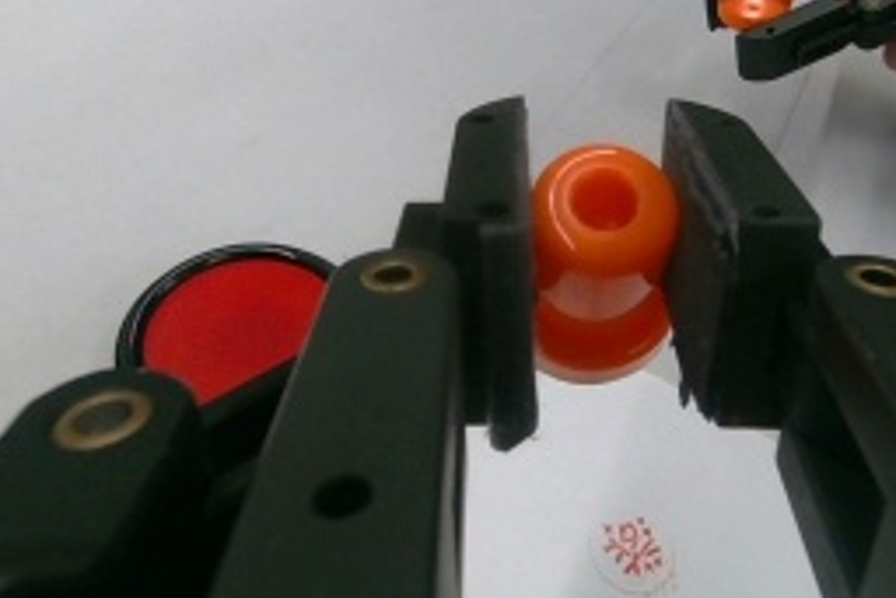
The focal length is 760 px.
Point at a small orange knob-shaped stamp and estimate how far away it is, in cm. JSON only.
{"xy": [600, 194], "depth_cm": 9.9}
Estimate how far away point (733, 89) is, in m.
0.369
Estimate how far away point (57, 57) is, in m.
0.296
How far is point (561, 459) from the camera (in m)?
0.219
